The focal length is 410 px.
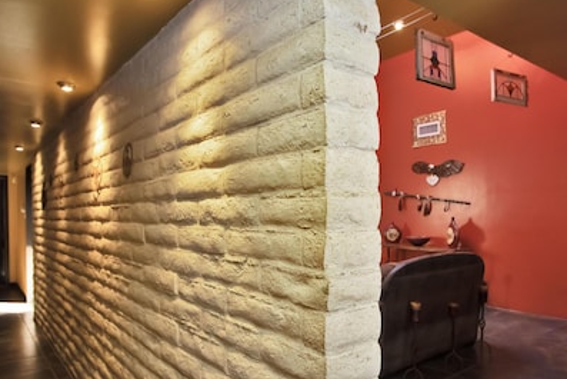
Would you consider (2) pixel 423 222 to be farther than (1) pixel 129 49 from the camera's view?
Yes

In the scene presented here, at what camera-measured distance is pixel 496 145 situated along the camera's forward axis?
4.98 meters

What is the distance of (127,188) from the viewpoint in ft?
7.35

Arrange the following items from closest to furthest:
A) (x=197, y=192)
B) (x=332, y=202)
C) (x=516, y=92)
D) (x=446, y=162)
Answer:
(x=332, y=202), (x=197, y=192), (x=516, y=92), (x=446, y=162)

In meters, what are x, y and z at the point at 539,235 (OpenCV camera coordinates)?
(2.96, 0.53, 4.49)

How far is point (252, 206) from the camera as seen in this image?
1.22m

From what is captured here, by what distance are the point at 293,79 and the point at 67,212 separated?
3094 millimetres

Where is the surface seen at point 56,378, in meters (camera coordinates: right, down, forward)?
(-1.80, 1.51, 3.33)

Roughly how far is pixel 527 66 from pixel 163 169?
4.61 m

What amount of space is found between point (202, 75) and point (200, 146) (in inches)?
10.2

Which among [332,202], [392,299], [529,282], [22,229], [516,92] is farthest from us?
[22,229]

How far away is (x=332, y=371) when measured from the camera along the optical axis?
3.07ft

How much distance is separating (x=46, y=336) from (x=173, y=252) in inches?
143

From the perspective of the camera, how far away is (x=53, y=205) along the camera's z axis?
409 cm

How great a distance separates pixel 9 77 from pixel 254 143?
221cm

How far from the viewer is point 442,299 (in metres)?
3.14

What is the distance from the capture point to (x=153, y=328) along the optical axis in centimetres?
187

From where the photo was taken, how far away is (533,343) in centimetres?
354

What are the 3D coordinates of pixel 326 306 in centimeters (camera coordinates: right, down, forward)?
(10, 28, 94)

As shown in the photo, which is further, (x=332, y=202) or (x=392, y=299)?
(x=392, y=299)

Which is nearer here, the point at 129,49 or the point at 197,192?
the point at 197,192

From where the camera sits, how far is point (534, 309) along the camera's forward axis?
4.48m

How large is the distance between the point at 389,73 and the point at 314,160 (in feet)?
19.7
